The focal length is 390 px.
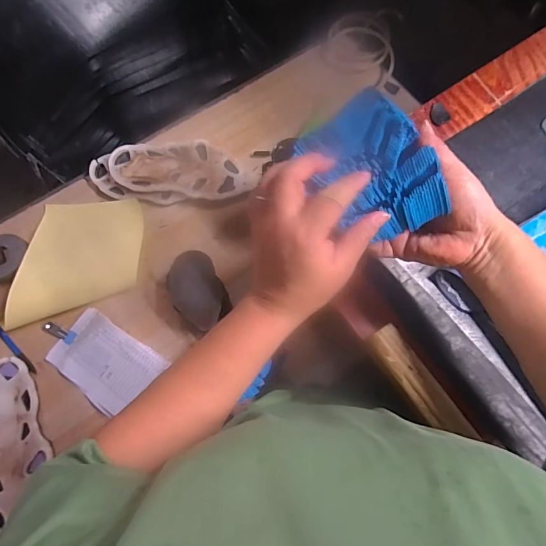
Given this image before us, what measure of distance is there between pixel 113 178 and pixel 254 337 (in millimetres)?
570

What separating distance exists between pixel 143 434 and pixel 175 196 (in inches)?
21.65

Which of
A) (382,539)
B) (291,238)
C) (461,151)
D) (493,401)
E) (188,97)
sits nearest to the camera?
(382,539)

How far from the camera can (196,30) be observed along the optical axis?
932mm

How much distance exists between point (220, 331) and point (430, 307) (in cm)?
26.4

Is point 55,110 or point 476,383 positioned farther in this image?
point 55,110

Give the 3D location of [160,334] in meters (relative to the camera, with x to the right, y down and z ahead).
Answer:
(-0.209, 0.113, 0.712)

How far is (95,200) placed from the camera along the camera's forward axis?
77.9 cm

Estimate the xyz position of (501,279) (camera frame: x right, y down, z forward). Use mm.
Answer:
(187, 5, 336)

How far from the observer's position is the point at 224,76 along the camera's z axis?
3.336 ft

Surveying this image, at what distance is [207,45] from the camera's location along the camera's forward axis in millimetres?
962

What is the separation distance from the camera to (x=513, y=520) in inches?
8.24

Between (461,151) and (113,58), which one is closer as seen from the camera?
(461,151)

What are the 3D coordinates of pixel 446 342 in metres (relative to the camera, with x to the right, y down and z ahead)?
(0.193, 0.077, 0.455)

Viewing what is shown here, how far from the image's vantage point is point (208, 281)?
66.9cm

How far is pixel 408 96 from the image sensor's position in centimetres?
86.4

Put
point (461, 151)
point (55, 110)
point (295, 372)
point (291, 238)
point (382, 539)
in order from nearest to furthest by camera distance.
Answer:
point (382, 539) → point (291, 238) → point (461, 151) → point (295, 372) → point (55, 110)

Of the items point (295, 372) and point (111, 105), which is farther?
point (111, 105)

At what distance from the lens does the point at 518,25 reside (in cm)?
64.1

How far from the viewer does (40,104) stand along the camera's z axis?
85.5 cm

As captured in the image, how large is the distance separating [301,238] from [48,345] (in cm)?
61.9

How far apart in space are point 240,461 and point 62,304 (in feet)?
1.87

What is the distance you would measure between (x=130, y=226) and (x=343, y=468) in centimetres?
62.3
